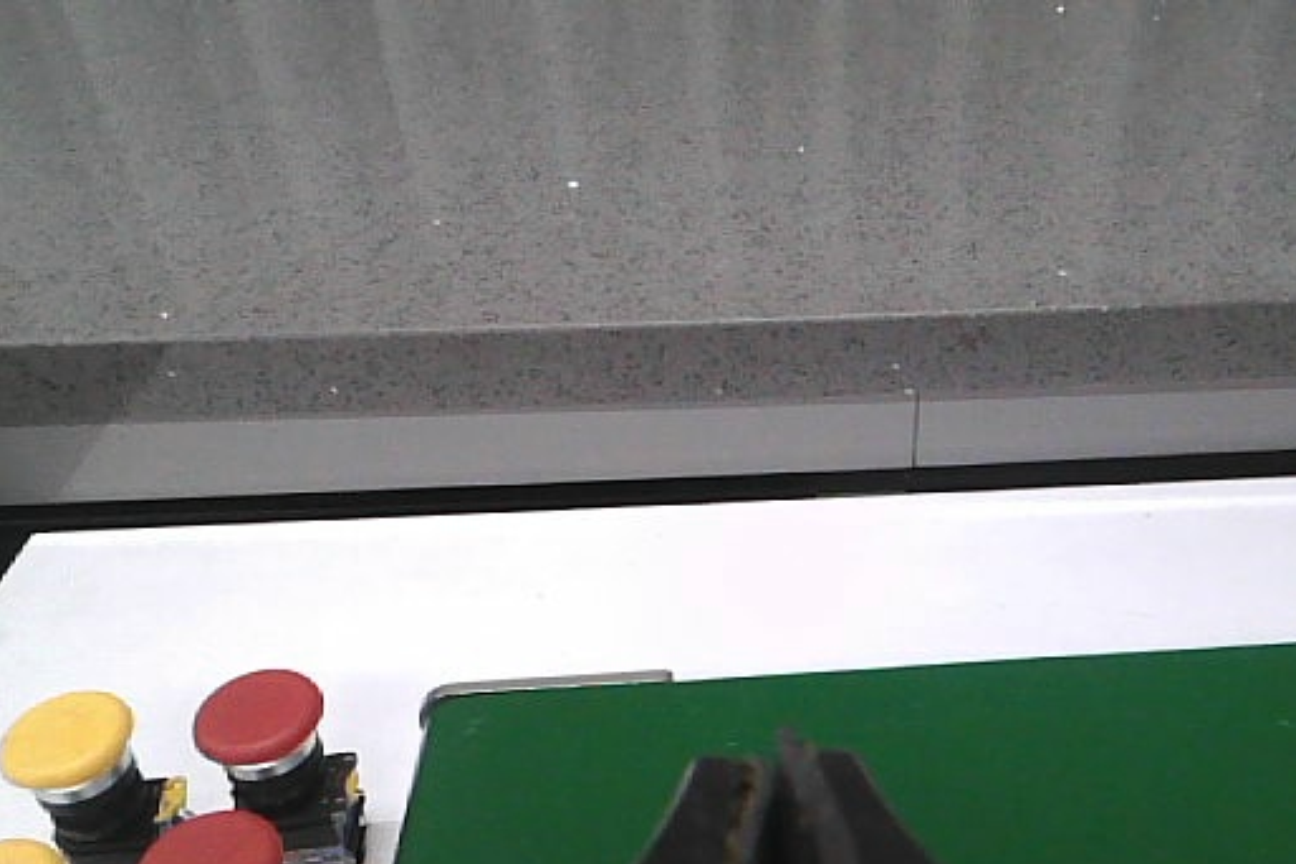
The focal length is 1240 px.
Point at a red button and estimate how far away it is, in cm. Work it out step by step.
Location: (261, 713)
Opposite edges: (195, 717), (319, 717)
Size in pixels = 319 - 195 = 124 px
True size ≈ 3.7 cm
Depth = focal length × true size / size in pixels = 1240 × 3.7 / 124 = 37.0 cm
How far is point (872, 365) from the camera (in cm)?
54.1
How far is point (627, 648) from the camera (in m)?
0.508
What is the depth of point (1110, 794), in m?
0.357
